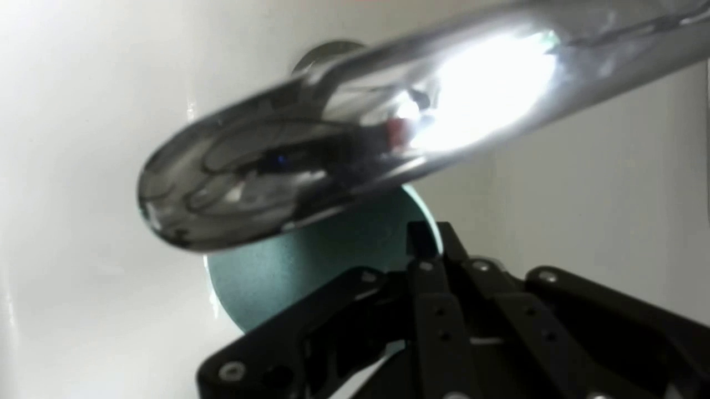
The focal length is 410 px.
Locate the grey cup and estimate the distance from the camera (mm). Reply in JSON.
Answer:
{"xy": [260, 288], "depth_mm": 172}

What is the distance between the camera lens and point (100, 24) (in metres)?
0.382

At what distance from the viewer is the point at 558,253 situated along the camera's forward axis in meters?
0.334

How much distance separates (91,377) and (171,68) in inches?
11.83

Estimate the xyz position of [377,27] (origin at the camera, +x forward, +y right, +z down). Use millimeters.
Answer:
(406, 20, -175)

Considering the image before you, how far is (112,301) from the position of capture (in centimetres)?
37.9

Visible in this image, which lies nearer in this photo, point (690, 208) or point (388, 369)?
point (388, 369)

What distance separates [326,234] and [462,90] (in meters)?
0.125

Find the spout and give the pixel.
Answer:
[333,160]

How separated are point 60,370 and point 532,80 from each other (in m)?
0.436

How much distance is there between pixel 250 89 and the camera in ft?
1.397

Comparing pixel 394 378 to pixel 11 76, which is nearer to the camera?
pixel 394 378

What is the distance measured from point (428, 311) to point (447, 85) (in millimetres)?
55

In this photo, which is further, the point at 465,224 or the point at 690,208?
the point at 465,224

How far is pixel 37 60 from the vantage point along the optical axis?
36.2 cm

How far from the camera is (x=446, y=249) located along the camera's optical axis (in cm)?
14.2

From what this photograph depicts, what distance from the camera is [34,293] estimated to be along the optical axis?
359mm

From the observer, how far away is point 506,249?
40.1 cm

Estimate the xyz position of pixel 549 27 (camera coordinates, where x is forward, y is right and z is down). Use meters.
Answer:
(0.098, 0.046, -0.042)
